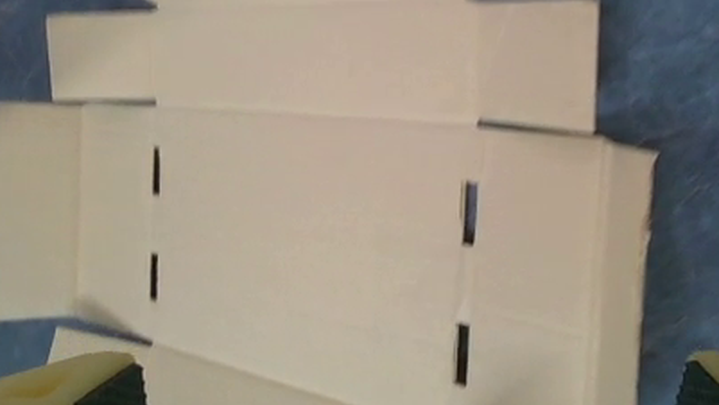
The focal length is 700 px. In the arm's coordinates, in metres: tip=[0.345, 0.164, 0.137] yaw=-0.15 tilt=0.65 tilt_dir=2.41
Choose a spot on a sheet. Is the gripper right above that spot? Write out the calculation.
Sheet: pixel (312, 180)
Spot straight below the gripper: (637, 209)
Gap right in the picture ≈ -0.116 m
Gap up in the picture ≈ -0.004 m
Picture right, in the arm's axes = (cos(yaw), sin(yaw)) = (cos(-0.15), sin(-0.15)) = (0.989, -0.149)
Picture up, in the arm's axes = (-sin(yaw), cos(yaw)) = (0.149, 0.989)
Move = gap right × picture right + gap up × picture up = -0.116 × (0.989, -0.149) + (-0.004) × (0.149, 0.989) = (-0.115, 0.013) m
New position = tip + move = (0.345, 0.164) + (-0.115, 0.013) = (0.230, 0.177) m
Length of the move = √((-0.115)² + 0.013²) = 0.116 m
Lined up (within 0.02 m)? 0.116 ≥ 0.02, so no
